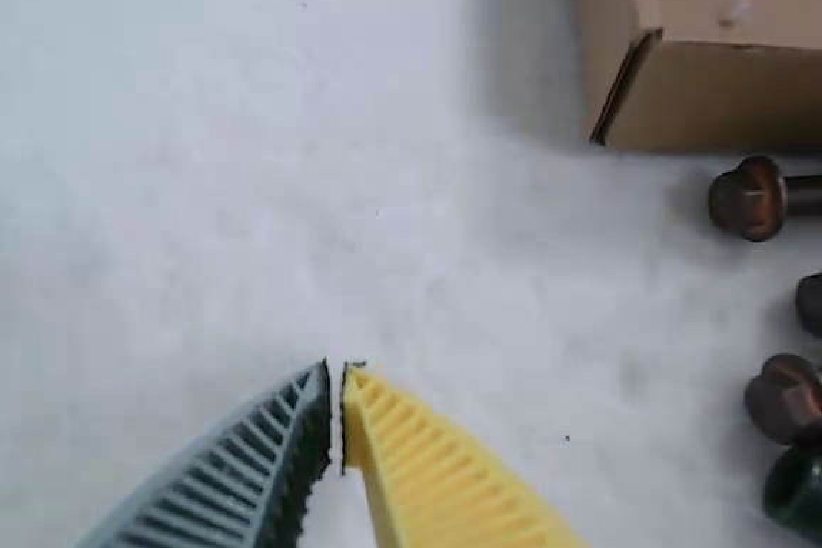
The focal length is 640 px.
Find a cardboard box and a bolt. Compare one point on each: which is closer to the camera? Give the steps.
Cardboard box: at (699, 2), depth: about 19.2 cm
Bolt: at (751, 199), depth: about 15.8 cm
Comparison: 15.8 < 19.2
Closer: bolt
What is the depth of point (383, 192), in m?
0.18
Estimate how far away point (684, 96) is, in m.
0.16
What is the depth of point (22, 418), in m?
0.17
